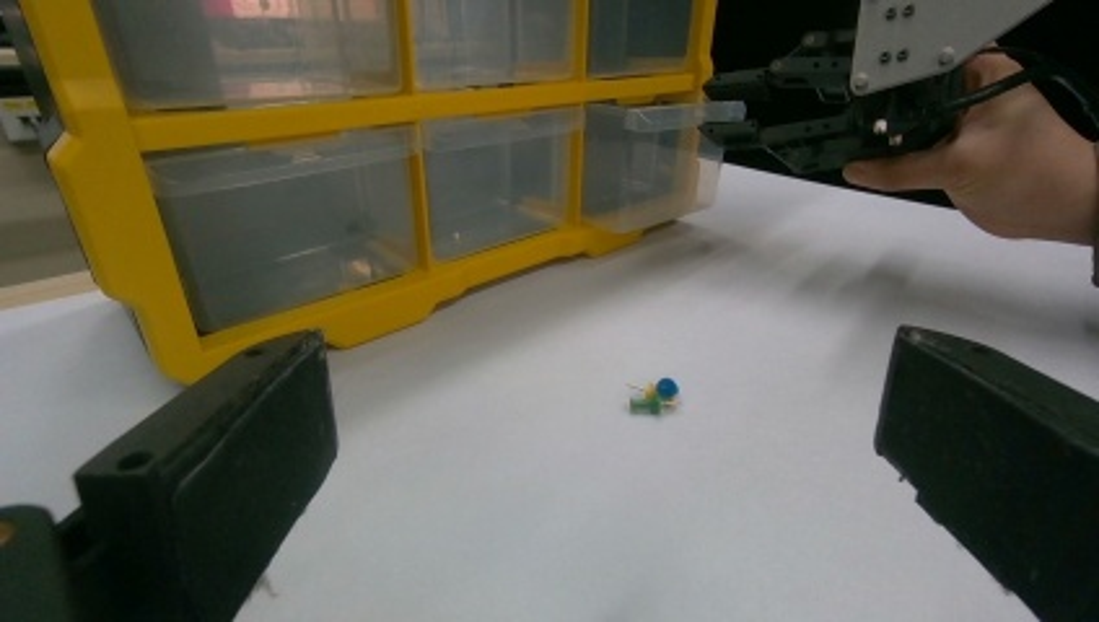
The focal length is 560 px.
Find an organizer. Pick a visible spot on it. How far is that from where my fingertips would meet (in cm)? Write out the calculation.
Where the fingertips would meet: at (596, 348), depth ≈ 11.4 cm
Organizer: at (330, 161), depth ≈ 25.5 cm
Ahead = object depth - fingertip depth = 25.5 - 11.4 = 14.1 cm
Right of the fingertips ≈ -10.9 cm
Down from the fingertips ≈ -7.5 cm
Distance = √(ahead² + right² + down²) = √(14.1² + (-10.9)² + (-7.5)²) = 19.3 cm
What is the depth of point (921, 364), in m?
0.085
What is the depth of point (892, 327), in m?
0.335
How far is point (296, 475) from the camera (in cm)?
8.1
